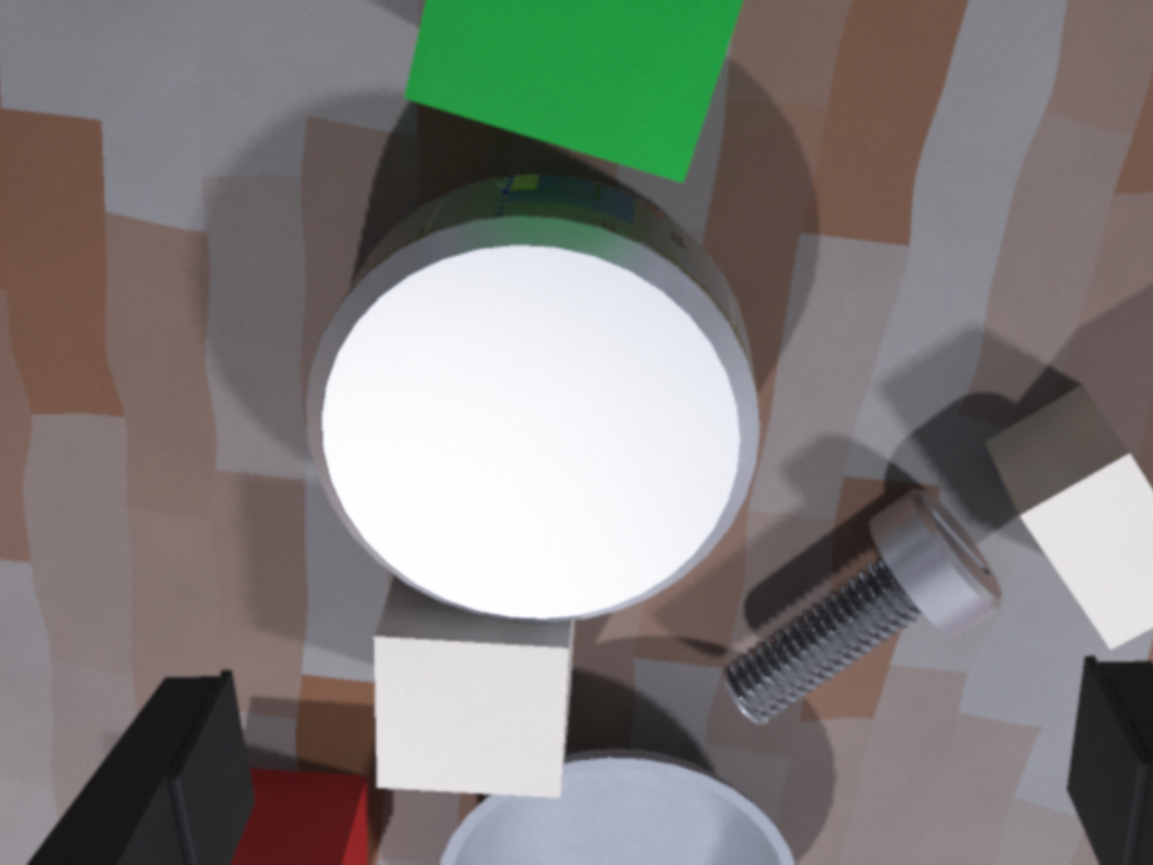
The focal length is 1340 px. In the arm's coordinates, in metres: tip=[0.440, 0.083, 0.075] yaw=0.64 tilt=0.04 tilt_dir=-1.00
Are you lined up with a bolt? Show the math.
Bolt: pixel (871, 606)
Where the gripper would land: (657, 329)
Error right in the image ≈ 0.044 m
Error up in the image ≈ -0.069 m
Image right, in the arm's axes = (cos(yaw), sin(yaw)) = (cos(0.64), sin(0.64)) = (0.802, 0.597)
Image up, in the arm's axes = (-sin(yaw), cos(yaw)) = (-0.597, 0.802)
Move = error right × image right + error up × image up = 0.044 × (0.802, 0.597) + (-0.069) × (-0.597, 0.802) = (0.076, -0.029) m
Target = tip + move = (0.440, 0.083) + (0.076, -0.029) = (0.516, 0.054) m
Length of the move = √(0.076² + (-0.029)²) = 0.081 m
Lined up (within 0.02 m)? 0.081 ≥ 0.02, so no
